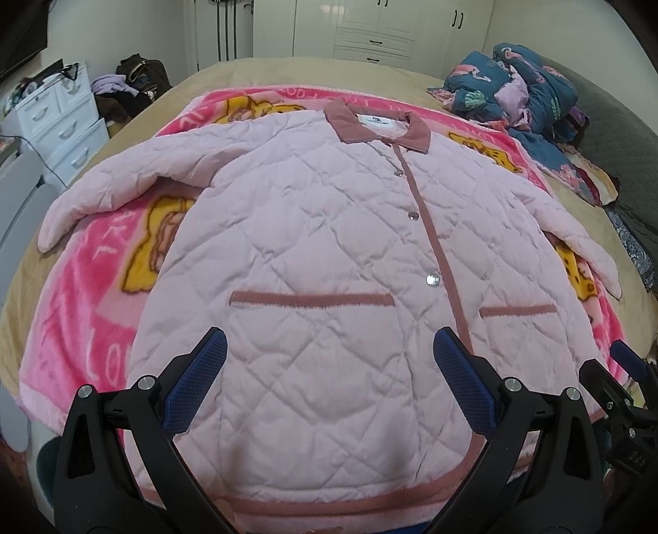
dist the tan bed @ <267, 70> to the pink quilted jacket @ <313, 247> ... 1114 mm
the tan bed @ <267, 70> depth value ... 900 mm
camera-to-pink quilted jacket @ <313, 247> distance ... 252 mm
point <387, 277> camera depth ... 237 mm
farther target (point <258, 146>, point <165, 347>) ... point <258, 146>
point <398, 86> range from camera ... 913 mm
